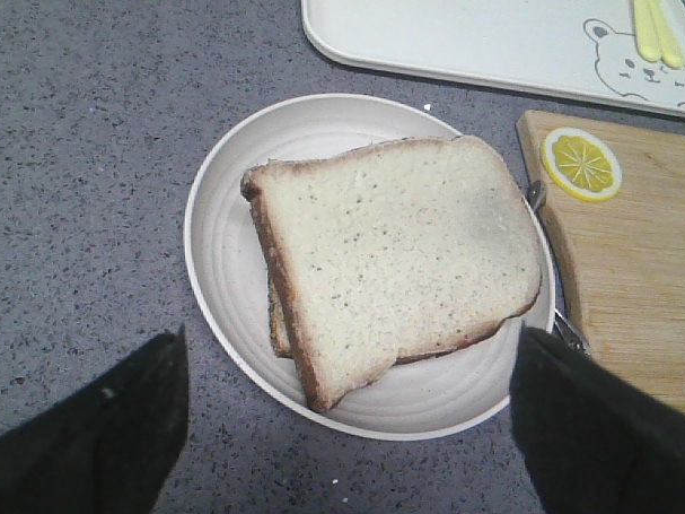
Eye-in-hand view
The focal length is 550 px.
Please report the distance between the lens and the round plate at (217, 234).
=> 28 centimeters
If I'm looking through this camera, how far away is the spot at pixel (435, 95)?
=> 39 centimeters
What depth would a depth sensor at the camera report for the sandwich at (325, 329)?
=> 24 centimeters
